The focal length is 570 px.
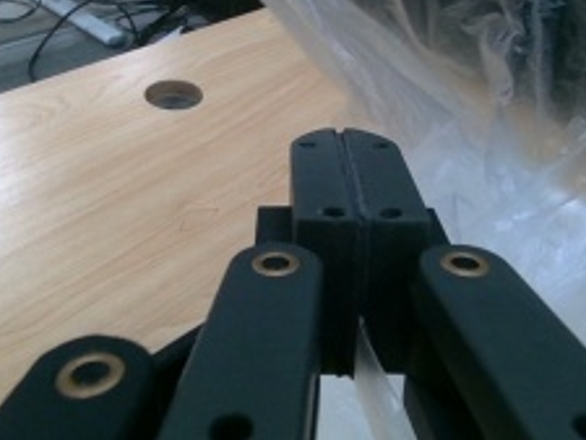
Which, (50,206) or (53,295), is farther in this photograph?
(50,206)

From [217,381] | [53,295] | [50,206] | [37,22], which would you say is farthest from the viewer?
[37,22]

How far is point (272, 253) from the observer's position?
0.078m

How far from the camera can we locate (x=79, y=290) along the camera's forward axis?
0.321m

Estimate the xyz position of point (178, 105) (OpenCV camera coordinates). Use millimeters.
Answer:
(-96, -96, 472)

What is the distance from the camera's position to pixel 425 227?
0.084m

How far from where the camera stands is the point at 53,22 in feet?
5.906

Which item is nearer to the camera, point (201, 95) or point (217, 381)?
point (217, 381)

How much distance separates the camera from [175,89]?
1.607ft

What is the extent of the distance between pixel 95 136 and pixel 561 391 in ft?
1.374

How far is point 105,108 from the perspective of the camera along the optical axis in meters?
0.457

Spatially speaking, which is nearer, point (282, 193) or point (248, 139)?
point (282, 193)

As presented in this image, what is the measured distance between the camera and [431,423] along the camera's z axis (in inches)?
2.85

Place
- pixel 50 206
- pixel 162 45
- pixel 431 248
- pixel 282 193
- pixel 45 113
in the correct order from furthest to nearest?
pixel 162 45 > pixel 45 113 > pixel 282 193 > pixel 50 206 > pixel 431 248

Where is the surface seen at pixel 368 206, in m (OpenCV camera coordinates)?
(0.012, -0.002, 0.088)

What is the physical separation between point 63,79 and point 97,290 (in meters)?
0.239

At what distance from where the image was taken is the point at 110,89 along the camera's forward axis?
47.7 centimetres

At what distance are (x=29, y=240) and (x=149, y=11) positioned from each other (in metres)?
1.745

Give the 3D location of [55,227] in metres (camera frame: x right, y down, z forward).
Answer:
(-0.147, 0.005, 0.354)

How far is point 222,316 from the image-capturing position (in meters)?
0.065

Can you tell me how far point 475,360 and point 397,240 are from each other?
0.027 m

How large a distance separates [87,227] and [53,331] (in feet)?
0.258

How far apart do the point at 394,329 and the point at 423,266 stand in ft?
0.051
